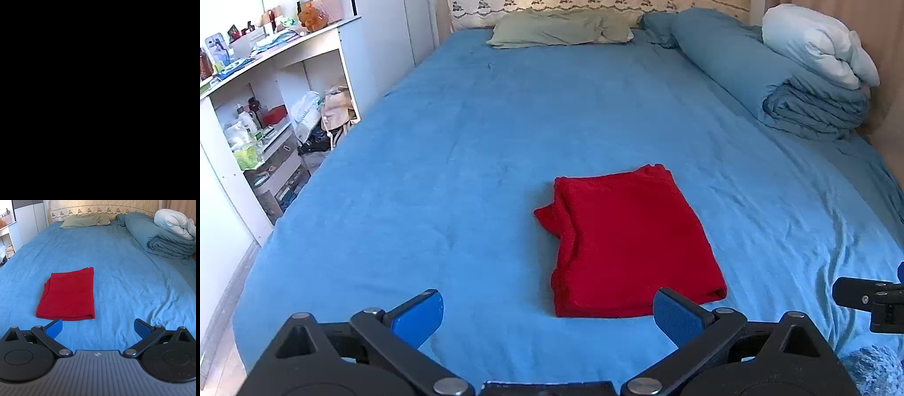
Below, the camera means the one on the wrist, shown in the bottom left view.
(1) What's the depth to the cloth located at <69, 295>? Roughly is fine.
Solution: The cloth located at <69, 295> has a depth from the camera of 454 millimetres.
(2) what is distance of the surface at <82, 273> to the camera
Roughly is fine.
Solution: The range from the camera to the surface at <82, 273> is 529 millimetres.
(3) How far away from the viewer does the surface at <45, 263> sit? Roughly is fine.
Solution: Measured from the camera, the surface at <45, 263> is 640 millimetres away.
(4) For the surface at <151, 293> and the surface at <116, 224>, which is farther from the camera?
Solution: Checking the surface at <151, 293> against the surface at <116, 224>, the farther from the camera turns out to be the surface at <116, 224>.
(5) What is the true 3D distance from the cloth located at <69, 295> to the surface at <151, 293>? Roughly is fine.
Solution: The vector from the cloth located at <69, 295> to the surface at <151, 293> has a length of 365 millimetres.
(6) depth from camera for the surface at <43, 233>
Roughly is fine.
Solution: The surface at <43, 233> appears at a camera distance of 1092 millimetres.
